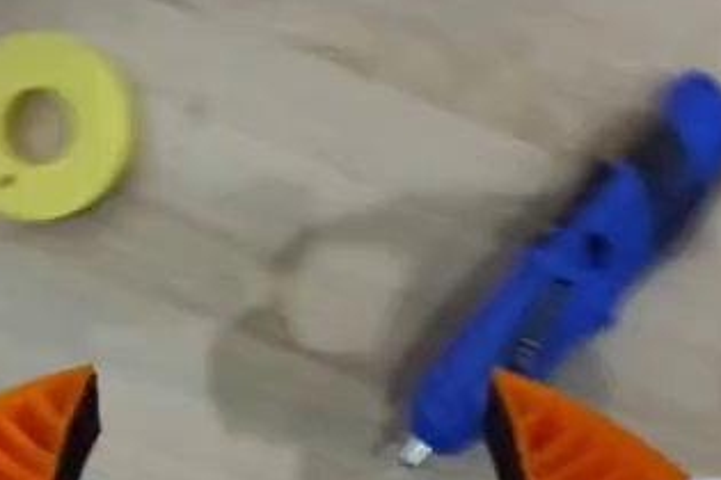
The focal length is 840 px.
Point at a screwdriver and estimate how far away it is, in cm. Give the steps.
Location: (577, 257)
Opposite edges: (528, 242), (611, 318)
Size in pixels = sqrt((611 - 528)^2 + (318 - 242)^2) = 113 px
Physical size ≈ 5.0 cm
Depth = focal length * physical size / size in pixels = 840 * 5.0 / 113 = 37.2 cm
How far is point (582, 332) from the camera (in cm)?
37.6
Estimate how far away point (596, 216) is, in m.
0.370
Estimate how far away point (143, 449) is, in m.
0.438
